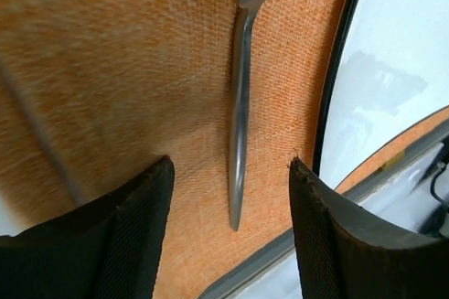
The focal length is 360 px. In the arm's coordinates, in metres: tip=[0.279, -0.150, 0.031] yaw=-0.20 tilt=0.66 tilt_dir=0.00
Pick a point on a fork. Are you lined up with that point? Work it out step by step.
Fork: at (245, 74)
Where the gripper would land if lowered vertically: (215, 148)
Error right in the picture ≈ 0.013 m
Error up in the picture ≈ 0.036 m
Picture right, in the arm's axes = (cos(yaw), sin(yaw)) = (cos(-0.20), sin(-0.20)) = (0.980, -0.199)
Picture up, in the arm's axes = (-sin(yaw), cos(yaw)) = (0.199, 0.980)
Move = error right × picture right + error up × picture up = 0.013 × (0.980, -0.199) + 0.036 × (0.199, 0.980) = (0.020, 0.033) m
Target = tip + move = (0.279, -0.150) + (0.020, 0.033) = (0.299, -0.117) m
Distance to move = √(0.020² + 0.033²) = 0.039 m
Lined up (within 0.02 m)? 0.039 ≥ 0.02, so no
